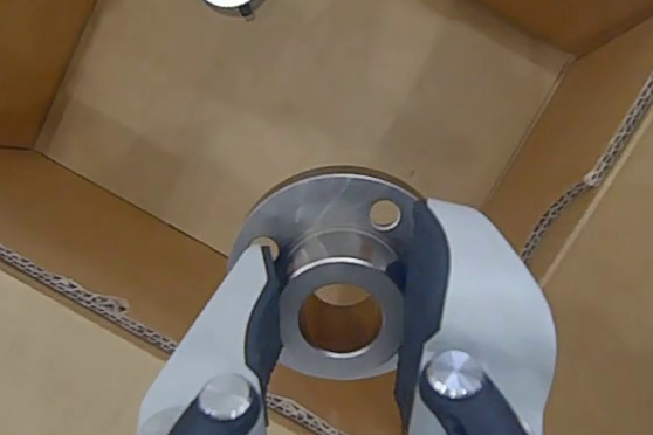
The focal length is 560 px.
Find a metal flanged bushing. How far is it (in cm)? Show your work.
Position in the image: (339, 232)
Endpoints: (307, 375), (330, 170)
Apparent size = √((330 - 307)² + (375 - 170)²) = 206 px
Physical size ≈ 4.9 cm
Depth = focal length × physical size / apparent size = 560 × 4.9 / 206 = 13.3 cm
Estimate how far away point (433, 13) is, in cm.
34.4
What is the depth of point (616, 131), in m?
0.21
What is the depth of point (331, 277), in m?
0.12
